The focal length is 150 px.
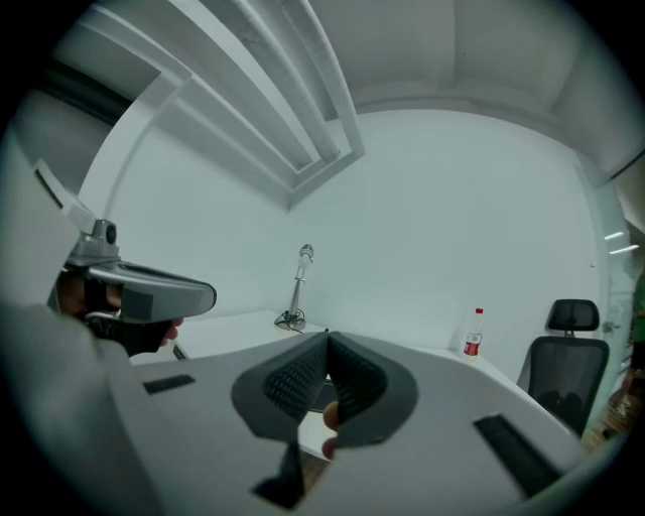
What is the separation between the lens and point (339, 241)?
85.9cm

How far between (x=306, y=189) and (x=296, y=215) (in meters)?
0.201

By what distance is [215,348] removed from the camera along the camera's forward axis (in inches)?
15.26

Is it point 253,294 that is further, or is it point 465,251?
point 253,294

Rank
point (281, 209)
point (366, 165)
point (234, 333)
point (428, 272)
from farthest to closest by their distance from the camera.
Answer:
point (281, 209) → point (366, 165) → point (428, 272) → point (234, 333)

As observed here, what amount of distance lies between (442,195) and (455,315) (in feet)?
1.995

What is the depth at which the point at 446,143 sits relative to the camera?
2.195 ft

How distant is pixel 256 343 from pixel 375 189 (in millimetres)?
956

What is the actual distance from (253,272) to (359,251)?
62.0 cm

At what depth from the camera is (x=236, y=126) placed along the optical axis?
23.92 inches

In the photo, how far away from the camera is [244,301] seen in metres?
0.793

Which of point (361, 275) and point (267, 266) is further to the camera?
point (267, 266)

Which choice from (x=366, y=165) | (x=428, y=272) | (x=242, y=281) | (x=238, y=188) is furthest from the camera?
(x=366, y=165)

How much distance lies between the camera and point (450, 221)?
620 millimetres

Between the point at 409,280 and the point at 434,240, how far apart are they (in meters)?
0.234

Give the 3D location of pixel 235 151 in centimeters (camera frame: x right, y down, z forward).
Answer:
(-47.3, -55.1, 64.4)

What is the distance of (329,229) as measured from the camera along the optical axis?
90.2cm

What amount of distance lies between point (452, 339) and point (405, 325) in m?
0.238

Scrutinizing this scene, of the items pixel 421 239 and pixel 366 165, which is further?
pixel 366 165

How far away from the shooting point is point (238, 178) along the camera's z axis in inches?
27.43

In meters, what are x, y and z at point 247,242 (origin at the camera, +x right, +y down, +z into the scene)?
(-0.433, -0.075, 0.797)

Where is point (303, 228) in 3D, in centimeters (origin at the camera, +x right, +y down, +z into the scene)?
(-13.7, -18.0, 98.3)

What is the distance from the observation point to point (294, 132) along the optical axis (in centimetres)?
83.4
